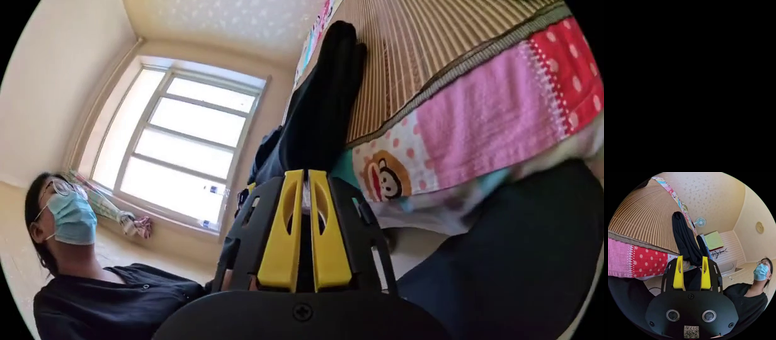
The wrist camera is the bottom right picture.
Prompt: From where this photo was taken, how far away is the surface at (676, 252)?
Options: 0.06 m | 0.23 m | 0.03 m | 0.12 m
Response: 0.23 m

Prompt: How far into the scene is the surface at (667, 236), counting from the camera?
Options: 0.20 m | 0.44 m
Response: 0.20 m

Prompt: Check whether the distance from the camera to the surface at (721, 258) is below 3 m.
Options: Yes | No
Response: Yes

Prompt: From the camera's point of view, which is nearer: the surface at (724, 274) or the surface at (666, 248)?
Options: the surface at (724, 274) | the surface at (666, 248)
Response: the surface at (666, 248)

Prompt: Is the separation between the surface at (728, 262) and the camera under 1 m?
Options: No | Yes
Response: No

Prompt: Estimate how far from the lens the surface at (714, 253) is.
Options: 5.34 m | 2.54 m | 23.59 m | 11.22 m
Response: 2.54 m

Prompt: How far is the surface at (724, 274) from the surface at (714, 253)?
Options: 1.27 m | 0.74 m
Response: 1.27 m

